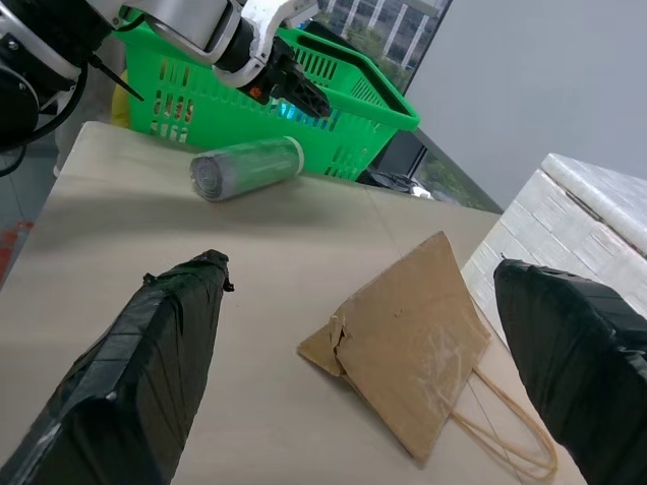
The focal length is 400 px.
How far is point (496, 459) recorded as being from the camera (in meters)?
0.285

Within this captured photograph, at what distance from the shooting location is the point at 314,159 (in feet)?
1.789

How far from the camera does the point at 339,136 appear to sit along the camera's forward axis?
20.66 inches

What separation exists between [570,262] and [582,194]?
0.058 meters

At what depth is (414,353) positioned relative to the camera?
30.8 cm

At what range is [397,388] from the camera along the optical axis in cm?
28.6

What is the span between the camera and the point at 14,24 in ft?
0.796

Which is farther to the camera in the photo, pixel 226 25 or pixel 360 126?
pixel 360 126

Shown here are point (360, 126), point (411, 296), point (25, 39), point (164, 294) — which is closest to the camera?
point (164, 294)

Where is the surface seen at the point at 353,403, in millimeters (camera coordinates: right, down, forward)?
(22, 116, 288)

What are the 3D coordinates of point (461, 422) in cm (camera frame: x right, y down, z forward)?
(10.3, 13.4, 29.8)

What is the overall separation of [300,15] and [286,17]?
26mm

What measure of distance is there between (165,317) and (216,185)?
36.2 centimetres

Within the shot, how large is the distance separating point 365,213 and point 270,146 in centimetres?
14.8

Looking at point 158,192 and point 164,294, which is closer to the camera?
point 164,294

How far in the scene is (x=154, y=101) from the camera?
0.458 m

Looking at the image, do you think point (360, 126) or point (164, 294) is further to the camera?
point (360, 126)

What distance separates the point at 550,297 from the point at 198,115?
0.474 metres

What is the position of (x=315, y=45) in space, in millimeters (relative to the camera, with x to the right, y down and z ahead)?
(-14, -347, 702)

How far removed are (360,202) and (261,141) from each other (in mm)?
153

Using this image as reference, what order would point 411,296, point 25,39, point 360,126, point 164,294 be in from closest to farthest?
point 164,294
point 25,39
point 411,296
point 360,126

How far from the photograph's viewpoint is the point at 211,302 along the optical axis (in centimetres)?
9.0

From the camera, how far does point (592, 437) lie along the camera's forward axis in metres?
0.067
